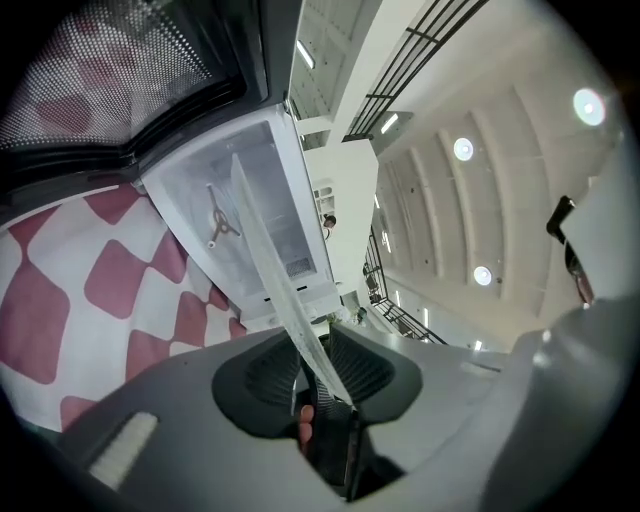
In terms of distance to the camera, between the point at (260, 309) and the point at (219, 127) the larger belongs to the point at (260, 309).
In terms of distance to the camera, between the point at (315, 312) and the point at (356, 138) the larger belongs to the point at (356, 138).
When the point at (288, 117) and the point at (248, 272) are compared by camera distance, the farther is the point at (248, 272).
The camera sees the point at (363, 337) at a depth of 0.078 meters.
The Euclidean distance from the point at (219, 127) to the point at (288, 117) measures 0.088 meters.
